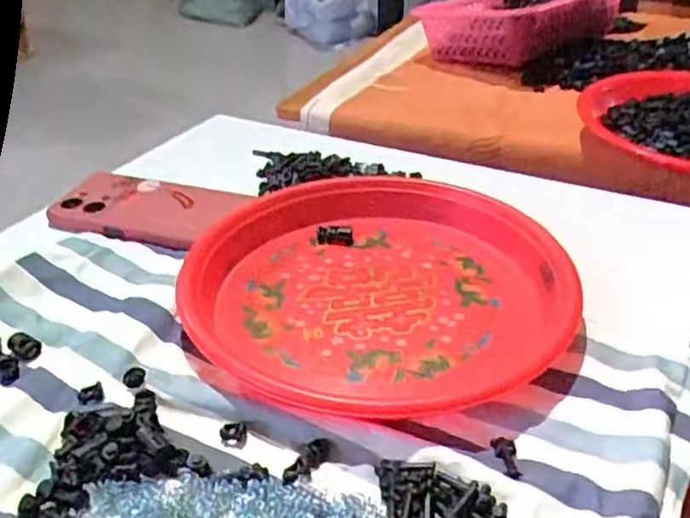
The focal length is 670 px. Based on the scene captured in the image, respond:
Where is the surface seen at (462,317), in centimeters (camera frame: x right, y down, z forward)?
(7.8, 3.9, 44.4)

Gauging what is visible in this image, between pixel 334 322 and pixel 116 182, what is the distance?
0.878 ft

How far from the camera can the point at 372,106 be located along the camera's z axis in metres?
0.81

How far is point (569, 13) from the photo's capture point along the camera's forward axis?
0.94m

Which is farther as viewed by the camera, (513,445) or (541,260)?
(541,260)

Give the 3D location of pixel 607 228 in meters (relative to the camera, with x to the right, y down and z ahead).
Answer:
(0.251, -0.029, 0.639)

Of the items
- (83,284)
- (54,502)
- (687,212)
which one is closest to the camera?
(54,502)

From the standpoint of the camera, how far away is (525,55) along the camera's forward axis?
40.91 inches

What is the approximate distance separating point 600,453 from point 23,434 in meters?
0.31

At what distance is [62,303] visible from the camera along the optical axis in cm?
45.9

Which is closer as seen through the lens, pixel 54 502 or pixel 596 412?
pixel 54 502

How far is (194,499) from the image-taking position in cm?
31.9

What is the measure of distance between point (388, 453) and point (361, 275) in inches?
6.46

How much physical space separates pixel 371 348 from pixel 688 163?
0.42 metres

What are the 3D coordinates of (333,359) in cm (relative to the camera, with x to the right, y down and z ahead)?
(-0.7, 6.2, 41.0)

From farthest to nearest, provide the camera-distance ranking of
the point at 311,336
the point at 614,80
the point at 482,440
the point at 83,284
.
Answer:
the point at 614,80 > the point at 83,284 > the point at 311,336 > the point at 482,440

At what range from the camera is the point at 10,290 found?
0.47 m

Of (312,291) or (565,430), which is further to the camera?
(312,291)

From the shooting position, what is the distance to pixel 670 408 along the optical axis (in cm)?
36.7

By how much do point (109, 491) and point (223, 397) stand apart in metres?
0.08

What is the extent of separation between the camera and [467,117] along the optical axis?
0.83 metres

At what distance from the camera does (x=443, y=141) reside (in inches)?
32.50

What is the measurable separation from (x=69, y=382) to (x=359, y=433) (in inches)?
6.99
